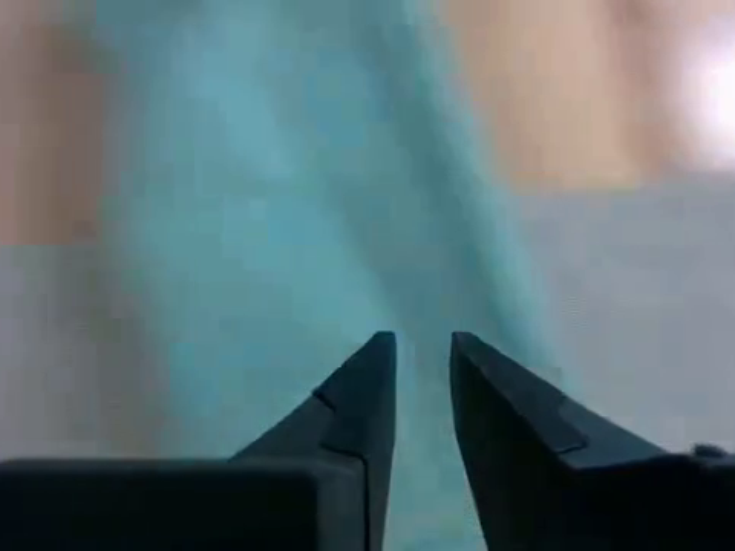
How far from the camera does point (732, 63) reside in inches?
7.86

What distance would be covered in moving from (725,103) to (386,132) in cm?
14.0

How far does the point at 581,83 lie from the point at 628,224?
0.060m

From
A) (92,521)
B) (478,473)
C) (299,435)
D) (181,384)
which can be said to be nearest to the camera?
(92,521)

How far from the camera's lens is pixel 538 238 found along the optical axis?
0.174 m

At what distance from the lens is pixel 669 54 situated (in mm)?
198

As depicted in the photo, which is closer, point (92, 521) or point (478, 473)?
point (92, 521)

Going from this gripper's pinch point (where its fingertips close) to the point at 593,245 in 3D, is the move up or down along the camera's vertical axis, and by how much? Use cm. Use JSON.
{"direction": "up", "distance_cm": 3.0}

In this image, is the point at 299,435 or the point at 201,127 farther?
the point at 201,127

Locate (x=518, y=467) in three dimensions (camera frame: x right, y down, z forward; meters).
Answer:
(0.020, 0.026, 0.066)

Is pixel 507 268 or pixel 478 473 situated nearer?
pixel 478 473

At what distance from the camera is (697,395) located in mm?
163

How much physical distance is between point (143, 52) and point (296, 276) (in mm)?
100

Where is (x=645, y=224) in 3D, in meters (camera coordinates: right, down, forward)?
(0.102, -0.019, 0.178)

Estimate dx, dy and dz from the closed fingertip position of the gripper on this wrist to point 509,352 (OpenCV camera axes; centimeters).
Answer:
(3.1, 0.7, 5.4)

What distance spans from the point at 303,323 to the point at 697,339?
13.6cm

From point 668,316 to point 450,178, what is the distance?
0.091 metres

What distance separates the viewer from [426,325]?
164 mm

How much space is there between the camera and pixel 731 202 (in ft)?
0.599

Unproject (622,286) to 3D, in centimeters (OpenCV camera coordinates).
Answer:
(9.0, 0.4, 17.1)

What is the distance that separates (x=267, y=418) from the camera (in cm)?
15.5

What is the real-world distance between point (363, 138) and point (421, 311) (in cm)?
6.5

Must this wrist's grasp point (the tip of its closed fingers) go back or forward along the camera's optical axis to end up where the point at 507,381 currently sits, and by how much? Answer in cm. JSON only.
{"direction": "back", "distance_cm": 3.0}

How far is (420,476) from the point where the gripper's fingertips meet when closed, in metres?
0.062

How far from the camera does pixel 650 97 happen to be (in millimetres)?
192

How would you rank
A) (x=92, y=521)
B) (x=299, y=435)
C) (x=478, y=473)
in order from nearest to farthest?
(x=92, y=521) → (x=299, y=435) → (x=478, y=473)

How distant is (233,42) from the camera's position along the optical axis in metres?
0.183
